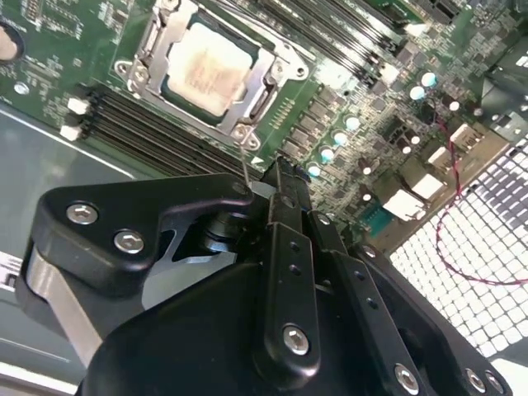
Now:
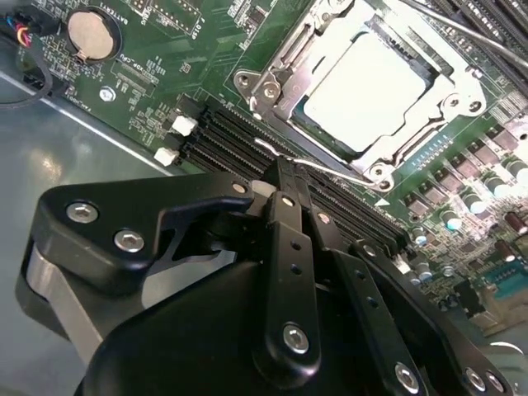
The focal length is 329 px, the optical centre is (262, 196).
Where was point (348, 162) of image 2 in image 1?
[215, 127]
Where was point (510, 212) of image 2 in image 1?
[360, 159]
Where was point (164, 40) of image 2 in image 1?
[56, 42]
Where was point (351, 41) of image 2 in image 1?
[187, 29]
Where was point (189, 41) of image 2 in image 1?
[75, 41]
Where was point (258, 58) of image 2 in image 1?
[129, 49]
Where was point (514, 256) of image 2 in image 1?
[370, 196]
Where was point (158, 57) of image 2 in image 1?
[55, 56]
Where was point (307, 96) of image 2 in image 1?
[168, 75]
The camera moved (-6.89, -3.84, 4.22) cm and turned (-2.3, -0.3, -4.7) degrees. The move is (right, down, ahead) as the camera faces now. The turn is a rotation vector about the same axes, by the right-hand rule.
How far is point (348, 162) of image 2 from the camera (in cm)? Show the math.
Match in image 1: (215, 127)
Lens distortion: small
Corrected for the turn = (215, 127) rotated by (2.3, 0.3, 4.7) degrees = (223, 110)
Parallax in x = 223 - 348 = -125 px
Pixels from centre = 223 - 262 = -39 px
Depth = (focal length * move right - pixels from centre * move ahead) / parallax = (329 * (-6.89) - (-39) * 4.22) / (-125) = (-2266.81 - (-164.58)) / (-125) = -2102.23 / (-125) = 16.8 cm
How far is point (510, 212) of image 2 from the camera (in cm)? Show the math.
Match in image 1: (360, 159)
Lens distortion: small
Corrected for the turn = (360, 159) rotated by (2.3, 0.3, 4.7) degrees = (366, 154)
Parallax in x = 366 - 510 = -144 px
Pixels from centre = 366 - 262 = 104 px
Depth = (focal length * move right - pixels from centre * move ahead) / parallax = (329 * (-6.89) - 104 * 4.22) / (-144) = (-2266.81 - 438.88) / (-144) = -2705.69 / (-144) = 18.8 cm
